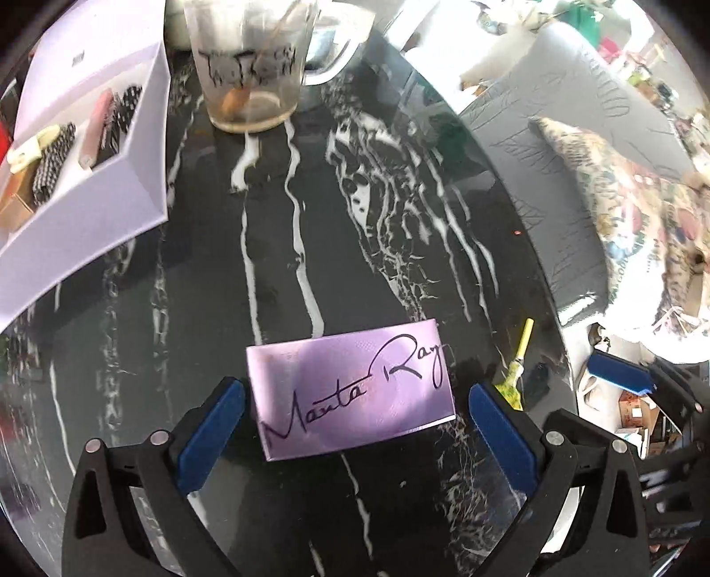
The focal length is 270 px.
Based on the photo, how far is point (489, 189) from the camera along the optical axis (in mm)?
194

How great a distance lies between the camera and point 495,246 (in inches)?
6.87

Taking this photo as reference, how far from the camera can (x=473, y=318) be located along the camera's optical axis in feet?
0.50

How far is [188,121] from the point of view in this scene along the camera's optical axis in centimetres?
15.8

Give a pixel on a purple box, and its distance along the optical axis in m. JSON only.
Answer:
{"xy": [350, 386], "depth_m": 0.115}

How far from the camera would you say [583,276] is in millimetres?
250

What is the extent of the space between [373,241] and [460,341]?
76 mm

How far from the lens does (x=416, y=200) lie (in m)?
0.17

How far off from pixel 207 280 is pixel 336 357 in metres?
0.08

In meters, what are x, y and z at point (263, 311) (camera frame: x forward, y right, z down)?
(0.130, -0.044, 0.005)

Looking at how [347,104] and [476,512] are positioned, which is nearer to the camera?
[476,512]

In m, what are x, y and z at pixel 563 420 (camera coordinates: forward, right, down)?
(0.087, 0.095, 0.054)

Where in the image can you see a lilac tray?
[111,195]

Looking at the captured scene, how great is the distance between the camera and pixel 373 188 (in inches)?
6.53

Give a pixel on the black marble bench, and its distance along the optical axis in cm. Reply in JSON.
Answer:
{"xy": [310, 248], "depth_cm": 14.4}

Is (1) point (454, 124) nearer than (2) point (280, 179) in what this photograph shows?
No

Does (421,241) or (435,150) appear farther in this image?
(435,150)

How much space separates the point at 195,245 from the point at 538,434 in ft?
0.58

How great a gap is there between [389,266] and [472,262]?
59mm

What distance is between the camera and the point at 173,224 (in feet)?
0.43
